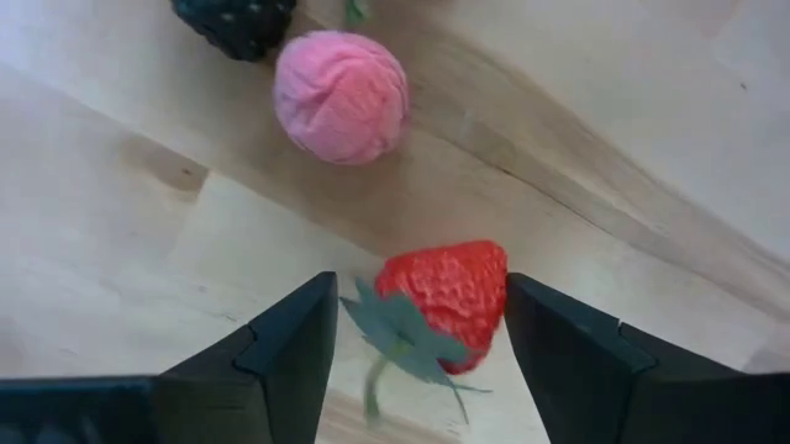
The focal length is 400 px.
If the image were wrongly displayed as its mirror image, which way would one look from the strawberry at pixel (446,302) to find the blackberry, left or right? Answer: right
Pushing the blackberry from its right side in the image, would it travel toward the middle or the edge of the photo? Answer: the edge
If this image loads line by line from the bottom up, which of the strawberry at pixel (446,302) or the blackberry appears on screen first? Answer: the strawberry
